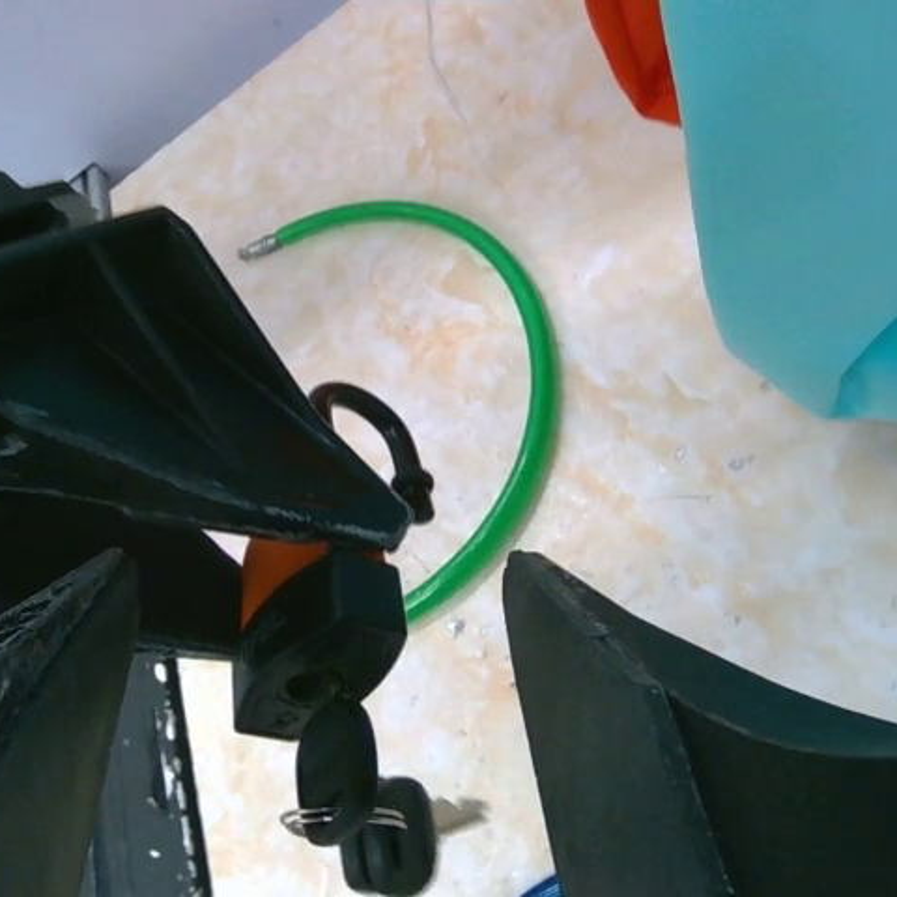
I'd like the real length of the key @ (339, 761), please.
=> roughly 2.5 cm
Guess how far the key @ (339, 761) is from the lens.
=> roughly 14.0 cm
